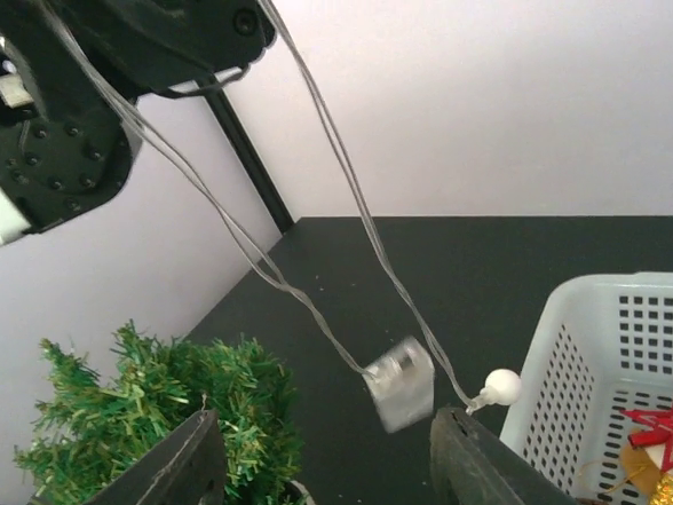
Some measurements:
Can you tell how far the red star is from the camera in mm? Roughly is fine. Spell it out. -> Three hundred forty-nine millimetres.
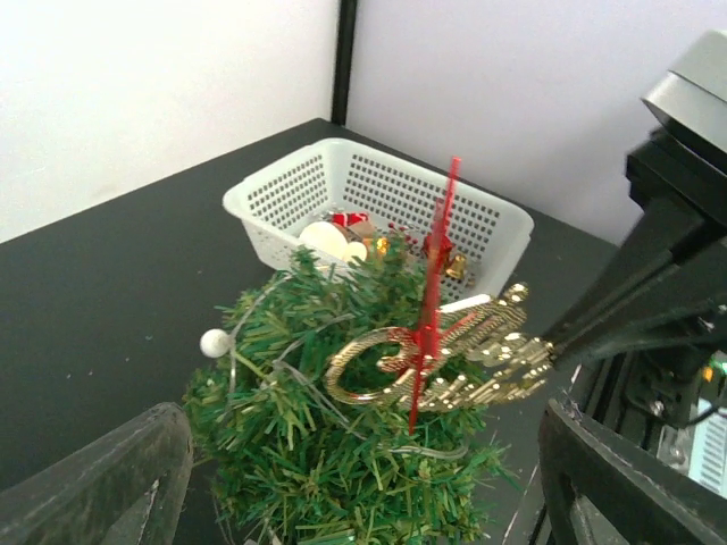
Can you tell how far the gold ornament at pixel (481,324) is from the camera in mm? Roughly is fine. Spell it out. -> One hundred fifty-eight millimetres.
